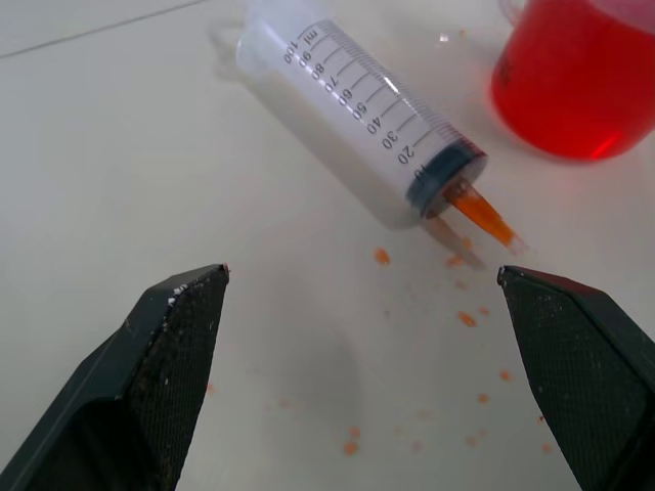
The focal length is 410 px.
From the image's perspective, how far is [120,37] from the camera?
0.737 feet

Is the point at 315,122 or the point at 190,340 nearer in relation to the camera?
the point at 190,340

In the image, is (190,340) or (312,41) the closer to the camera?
(190,340)

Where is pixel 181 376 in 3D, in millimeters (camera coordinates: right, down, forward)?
(-26, 23, 72)

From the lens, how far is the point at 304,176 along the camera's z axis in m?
0.19

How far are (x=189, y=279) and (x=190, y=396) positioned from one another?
0.02 meters

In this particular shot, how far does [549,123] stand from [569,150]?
19mm

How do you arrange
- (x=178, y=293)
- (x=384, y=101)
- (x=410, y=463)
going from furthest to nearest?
(x=384, y=101) > (x=410, y=463) > (x=178, y=293)

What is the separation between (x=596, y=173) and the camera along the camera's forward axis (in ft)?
0.68

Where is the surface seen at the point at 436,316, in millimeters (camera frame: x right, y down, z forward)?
(43, 27, 159)

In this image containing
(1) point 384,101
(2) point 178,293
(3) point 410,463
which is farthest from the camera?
(1) point 384,101

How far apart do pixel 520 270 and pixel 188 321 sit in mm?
81

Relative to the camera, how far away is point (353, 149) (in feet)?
0.67

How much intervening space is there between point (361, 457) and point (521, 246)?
115mm

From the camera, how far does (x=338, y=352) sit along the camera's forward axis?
0.479 feet

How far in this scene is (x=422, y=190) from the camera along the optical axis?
0.17 metres

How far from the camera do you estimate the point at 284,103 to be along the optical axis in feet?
0.70

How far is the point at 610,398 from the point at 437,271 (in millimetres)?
109

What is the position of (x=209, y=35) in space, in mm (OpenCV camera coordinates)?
(-68, -124, 231)

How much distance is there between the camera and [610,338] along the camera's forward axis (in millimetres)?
64

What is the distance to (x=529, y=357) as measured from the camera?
0.09 metres

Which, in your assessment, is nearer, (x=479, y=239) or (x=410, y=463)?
(x=410, y=463)

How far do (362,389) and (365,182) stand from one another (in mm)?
96
